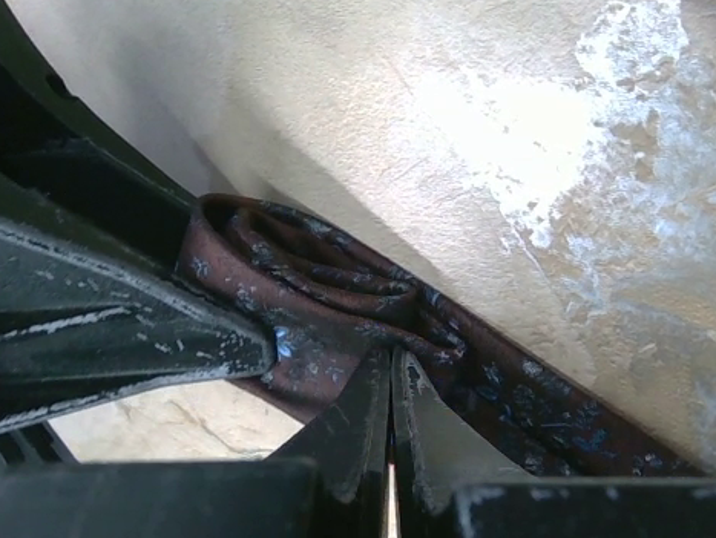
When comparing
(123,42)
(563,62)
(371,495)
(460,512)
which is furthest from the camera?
(123,42)

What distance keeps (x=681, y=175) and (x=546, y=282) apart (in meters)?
0.036

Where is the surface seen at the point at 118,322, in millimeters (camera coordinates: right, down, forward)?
(-58, 13, 149)

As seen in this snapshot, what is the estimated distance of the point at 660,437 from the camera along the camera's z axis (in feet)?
0.415

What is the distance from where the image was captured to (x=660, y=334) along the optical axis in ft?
0.399

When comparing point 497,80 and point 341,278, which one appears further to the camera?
point 341,278

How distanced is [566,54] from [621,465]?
0.296 ft

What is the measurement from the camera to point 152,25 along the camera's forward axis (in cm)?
19.5

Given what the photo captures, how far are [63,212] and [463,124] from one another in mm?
92

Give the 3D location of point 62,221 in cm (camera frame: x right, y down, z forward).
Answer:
(-6.5, -1.0, 13.7)

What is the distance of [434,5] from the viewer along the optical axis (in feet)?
0.446

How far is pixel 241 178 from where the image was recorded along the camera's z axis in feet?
0.615

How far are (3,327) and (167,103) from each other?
90 mm

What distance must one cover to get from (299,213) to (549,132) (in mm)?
73

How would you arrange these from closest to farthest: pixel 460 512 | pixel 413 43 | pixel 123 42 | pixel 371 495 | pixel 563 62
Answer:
pixel 460 512
pixel 371 495
pixel 563 62
pixel 413 43
pixel 123 42

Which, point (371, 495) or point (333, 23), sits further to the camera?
point (333, 23)

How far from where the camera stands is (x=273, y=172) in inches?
7.03

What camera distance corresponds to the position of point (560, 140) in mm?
125

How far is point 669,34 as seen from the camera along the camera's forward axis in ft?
0.356

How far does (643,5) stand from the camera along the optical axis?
0.110 m

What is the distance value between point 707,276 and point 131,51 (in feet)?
0.606

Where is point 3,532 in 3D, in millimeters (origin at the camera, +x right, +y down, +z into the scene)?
(-19, 14, 33)

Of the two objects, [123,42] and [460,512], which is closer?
[460,512]
